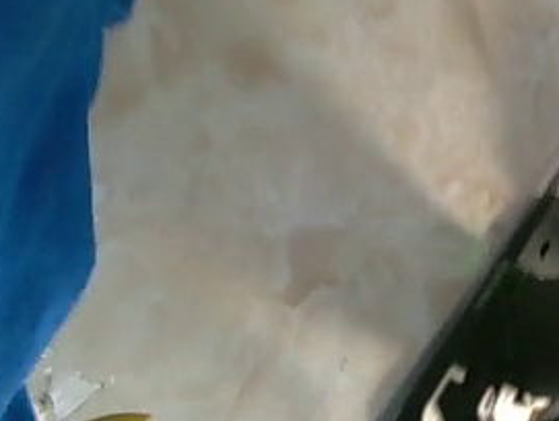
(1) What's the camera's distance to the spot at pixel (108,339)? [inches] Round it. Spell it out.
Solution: ten inches
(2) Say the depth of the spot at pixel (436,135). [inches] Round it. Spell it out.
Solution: fifteen inches
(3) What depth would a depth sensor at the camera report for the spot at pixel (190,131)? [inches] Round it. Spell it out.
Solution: eleven inches
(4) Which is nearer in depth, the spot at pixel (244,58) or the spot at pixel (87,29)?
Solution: the spot at pixel (87,29)
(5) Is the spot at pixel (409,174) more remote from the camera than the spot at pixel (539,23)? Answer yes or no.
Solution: no
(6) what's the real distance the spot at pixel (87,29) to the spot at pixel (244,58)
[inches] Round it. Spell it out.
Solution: three inches
